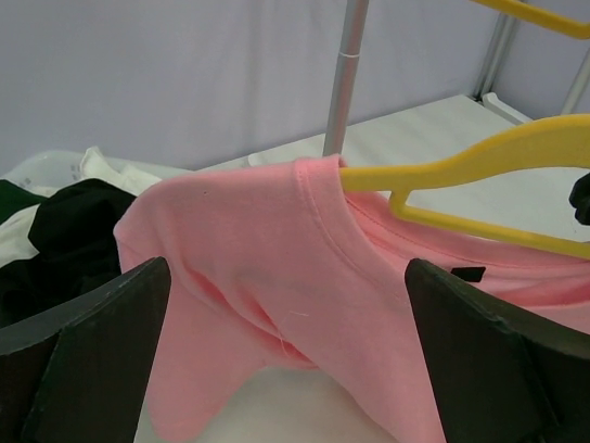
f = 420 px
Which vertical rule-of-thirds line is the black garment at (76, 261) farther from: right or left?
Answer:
Right
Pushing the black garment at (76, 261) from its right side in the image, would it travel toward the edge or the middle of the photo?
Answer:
The edge
